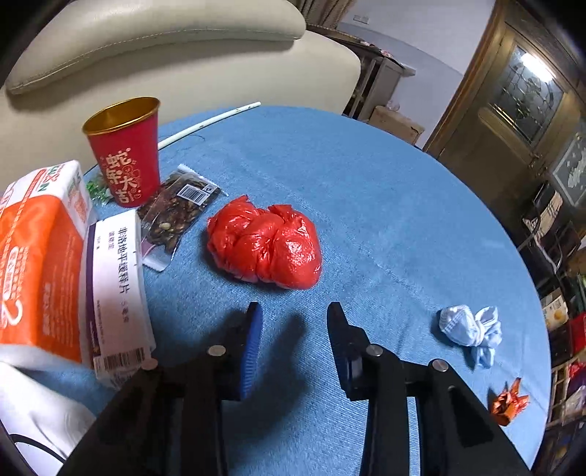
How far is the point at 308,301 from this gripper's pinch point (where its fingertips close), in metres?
0.027

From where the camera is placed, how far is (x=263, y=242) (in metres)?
0.122

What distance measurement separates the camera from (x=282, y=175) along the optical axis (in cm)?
23.2

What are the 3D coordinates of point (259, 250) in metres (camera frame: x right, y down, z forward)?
(-0.017, -0.001, 0.121)

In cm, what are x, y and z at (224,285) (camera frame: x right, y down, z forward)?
(-4.6, 2.3, 14.8)

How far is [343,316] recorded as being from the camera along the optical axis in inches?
4.04

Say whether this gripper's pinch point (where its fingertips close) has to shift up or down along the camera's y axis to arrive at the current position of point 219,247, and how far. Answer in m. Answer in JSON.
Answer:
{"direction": "up", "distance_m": 0.037}

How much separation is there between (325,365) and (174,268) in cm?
12.3

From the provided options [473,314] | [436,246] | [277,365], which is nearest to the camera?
[277,365]

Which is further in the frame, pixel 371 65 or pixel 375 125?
pixel 375 125

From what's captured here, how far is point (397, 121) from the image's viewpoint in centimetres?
153.1

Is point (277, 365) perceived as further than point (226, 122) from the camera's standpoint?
No

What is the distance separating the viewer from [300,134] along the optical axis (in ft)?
0.993

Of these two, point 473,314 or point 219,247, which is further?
point 473,314

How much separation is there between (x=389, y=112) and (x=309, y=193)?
2001mm

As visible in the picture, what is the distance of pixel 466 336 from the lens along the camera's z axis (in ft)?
0.448

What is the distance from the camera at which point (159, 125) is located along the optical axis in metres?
0.249

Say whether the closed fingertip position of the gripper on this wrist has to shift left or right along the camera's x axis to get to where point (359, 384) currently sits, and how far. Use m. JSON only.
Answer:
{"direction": "right", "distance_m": 0.024}

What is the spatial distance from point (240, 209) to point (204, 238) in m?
0.050

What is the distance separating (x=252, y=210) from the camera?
0.446 ft

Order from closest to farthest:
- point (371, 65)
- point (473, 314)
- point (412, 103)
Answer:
point (473, 314) < point (371, 65) < point (412, 103)

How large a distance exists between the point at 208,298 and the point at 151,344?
0.165ft

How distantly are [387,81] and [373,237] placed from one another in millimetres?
2020

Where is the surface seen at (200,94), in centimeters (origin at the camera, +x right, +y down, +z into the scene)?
(-14.1, -24.4, 26.5)

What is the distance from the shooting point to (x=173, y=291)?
0.135 metres

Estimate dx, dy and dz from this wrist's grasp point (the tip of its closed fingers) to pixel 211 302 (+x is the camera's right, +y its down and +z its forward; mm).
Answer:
(-52, -1, 8)

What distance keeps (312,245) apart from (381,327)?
0.289 ft
